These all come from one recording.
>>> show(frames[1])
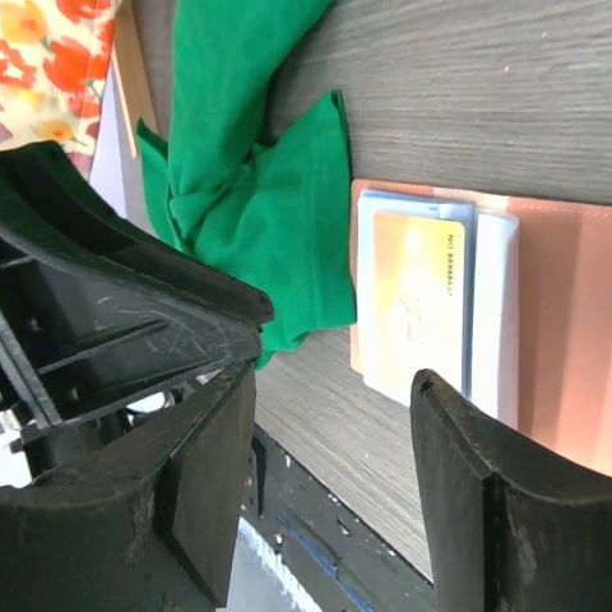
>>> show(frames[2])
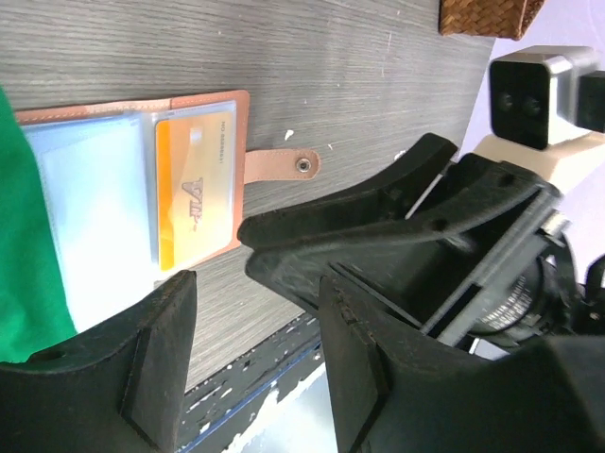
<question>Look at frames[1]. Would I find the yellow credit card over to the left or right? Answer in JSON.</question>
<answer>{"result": "right"}</answer>
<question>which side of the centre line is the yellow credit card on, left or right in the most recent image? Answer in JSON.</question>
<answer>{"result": "left"}</answer>
